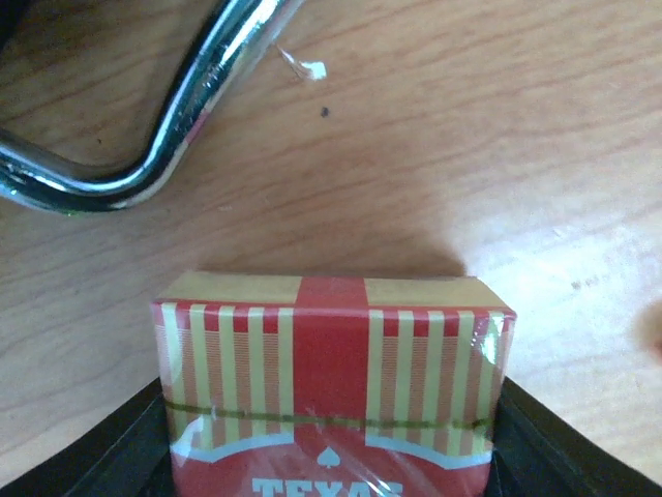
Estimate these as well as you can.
real distance pixel (363,243) to pixel (521,341): 4.5 cm
estimated depth of pixel (521,341): 9.6 cm
pixel (155,258) depth estimate: 9.1 cm
pixel (69,52) z distance from camera: 7.9 cm
pixel (626,265) camera depth: 9.1 cm
pixel (220,335) distance from lens: 6.9 cm
line length pixel (220,335) to pixel (423,32): 6.9 cm
pixel (155,258)–pixel (69,52) distance: 4.4 cm
